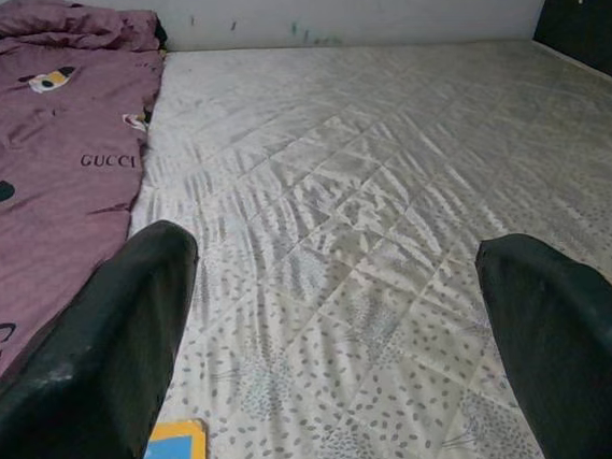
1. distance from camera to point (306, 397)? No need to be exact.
47 cm
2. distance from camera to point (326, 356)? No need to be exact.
51 cm
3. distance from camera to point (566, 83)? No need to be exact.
125 cm
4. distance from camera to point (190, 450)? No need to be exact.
41 cm
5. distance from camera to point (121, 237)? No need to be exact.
64 cm
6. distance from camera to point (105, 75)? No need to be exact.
105 cm
